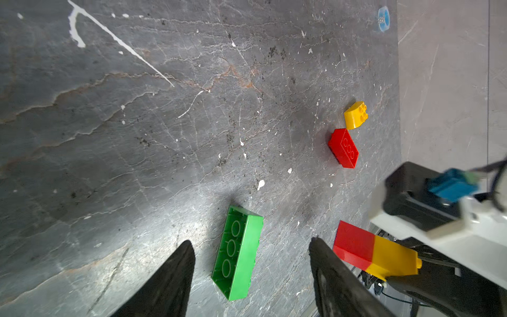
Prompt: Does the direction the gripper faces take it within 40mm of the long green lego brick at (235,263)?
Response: nope

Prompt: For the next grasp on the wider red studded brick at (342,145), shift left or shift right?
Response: It's right for the wider red studded brick at (342,145).

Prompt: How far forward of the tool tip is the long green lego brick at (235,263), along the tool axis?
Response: About 3.2cm.

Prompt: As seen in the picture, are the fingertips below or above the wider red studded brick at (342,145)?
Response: The fingertips appear below the wider red studded brick at (342,145) in the picture.

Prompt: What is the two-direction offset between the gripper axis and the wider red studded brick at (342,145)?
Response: The in-plane displacement from the gripper axis to the wider red studded brick at (342,145) amounts to 14.2cm to the right and 3.1cm down.

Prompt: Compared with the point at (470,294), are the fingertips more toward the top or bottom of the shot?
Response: The fingertips are nearer the top of the shot than the point at (470,294).

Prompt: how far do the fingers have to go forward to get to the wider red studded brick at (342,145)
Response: About 19.1cm, forward only.

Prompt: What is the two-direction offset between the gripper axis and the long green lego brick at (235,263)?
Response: The sideways and vertical offset from the gripper's axis to the long green lego brick at (235,263) is 1.5cm to the left and 6.0cm down.

